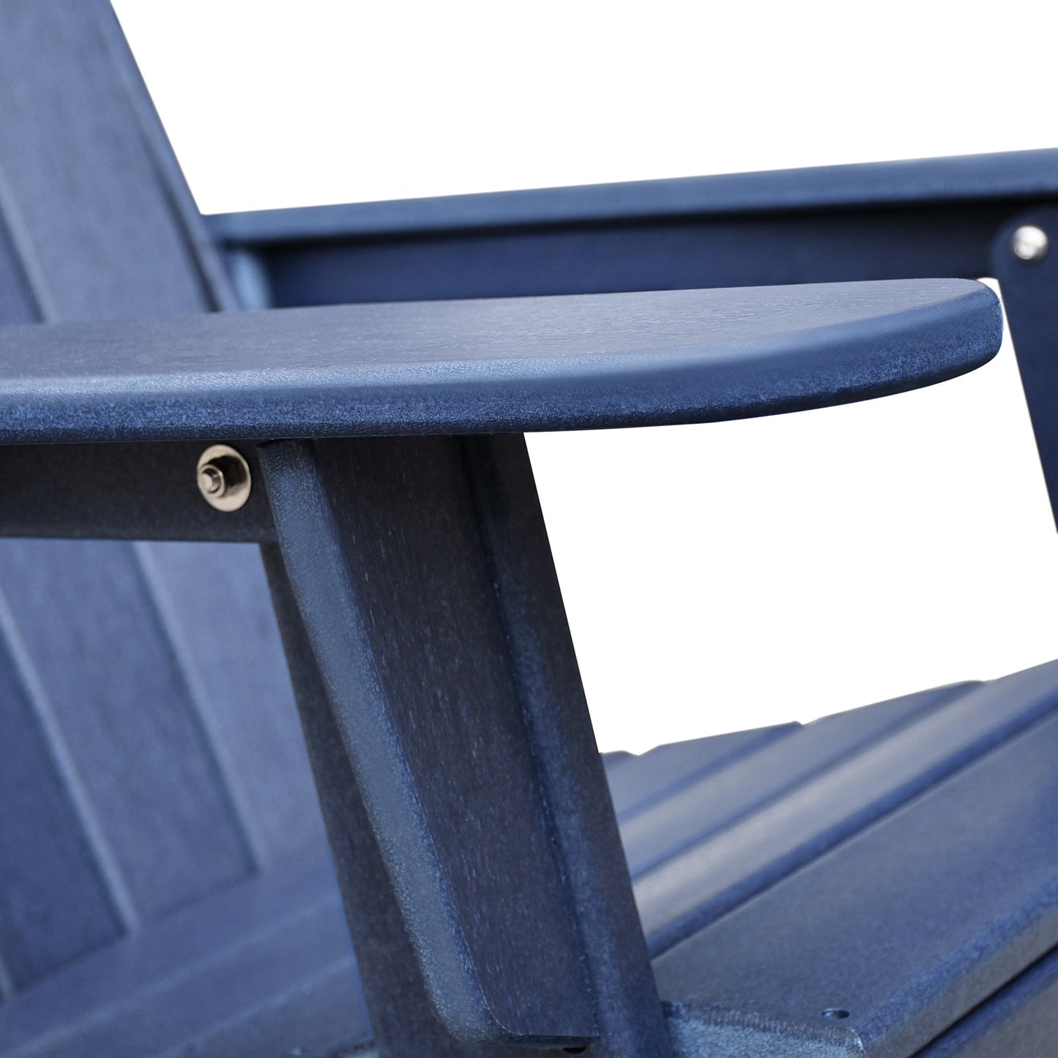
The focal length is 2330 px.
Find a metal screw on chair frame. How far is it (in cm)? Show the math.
Location: (223, 477)
Opposite edges: (213, 444), (234, 510)
Apparent size = sqrt((234 - 213)^2 + (510 - 444)^2) = 69 px
True size ≈ 1.8 cm
Depth = focal length * true size / apparent size = 2330 * 1.8 / 69 = 60.8 cm
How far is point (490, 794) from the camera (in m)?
0.605
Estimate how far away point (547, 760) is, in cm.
62.6
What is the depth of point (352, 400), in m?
0.497
